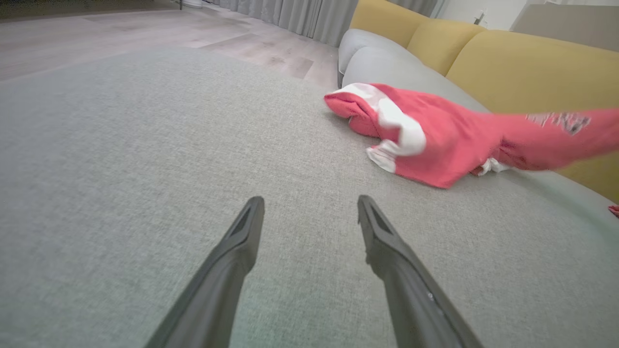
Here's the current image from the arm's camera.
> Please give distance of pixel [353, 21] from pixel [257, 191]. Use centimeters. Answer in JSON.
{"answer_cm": 296.5}
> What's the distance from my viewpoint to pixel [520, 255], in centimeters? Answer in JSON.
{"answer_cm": 20.6}
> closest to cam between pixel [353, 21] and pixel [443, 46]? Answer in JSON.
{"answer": "pixel [443, 46]"}
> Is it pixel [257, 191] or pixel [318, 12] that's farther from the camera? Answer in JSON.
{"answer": "pixel [318, 12]"}
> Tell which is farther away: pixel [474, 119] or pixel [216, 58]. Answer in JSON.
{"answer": "pixel [216, 58]"}
